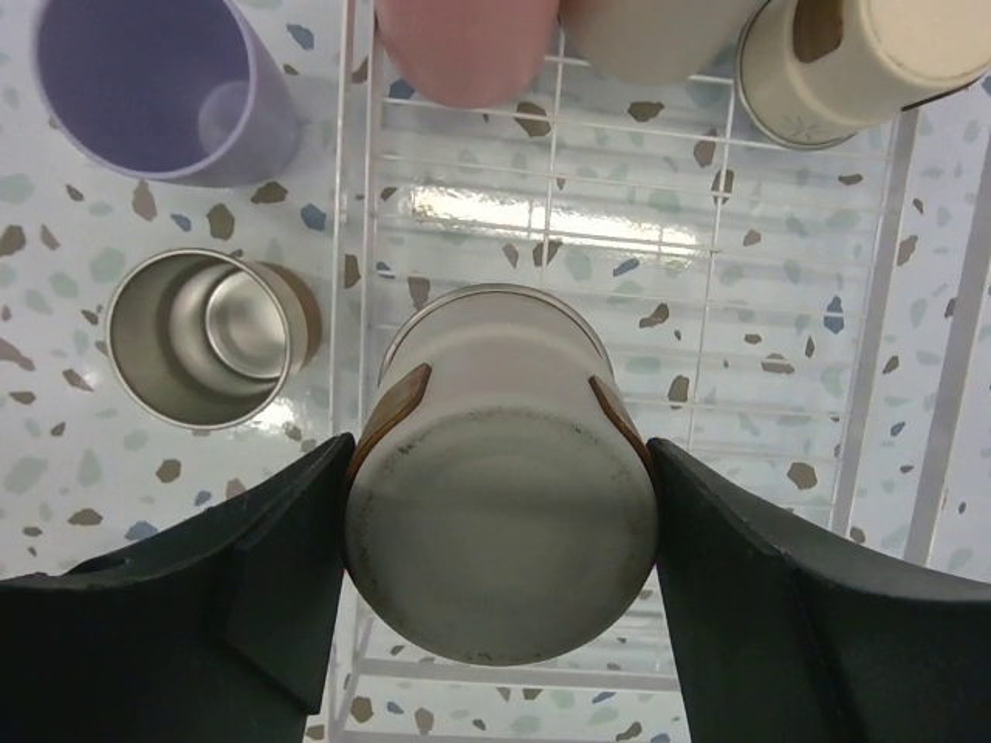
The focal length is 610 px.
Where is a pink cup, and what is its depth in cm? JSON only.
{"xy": [466, 53], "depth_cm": 22.2}
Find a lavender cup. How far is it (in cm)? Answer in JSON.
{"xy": [166, 89], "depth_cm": 27.4}
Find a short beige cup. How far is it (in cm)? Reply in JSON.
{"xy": [211, 328], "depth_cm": 33.1}
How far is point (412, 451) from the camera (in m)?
0.113
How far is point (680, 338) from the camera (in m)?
0.354
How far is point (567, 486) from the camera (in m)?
0.116
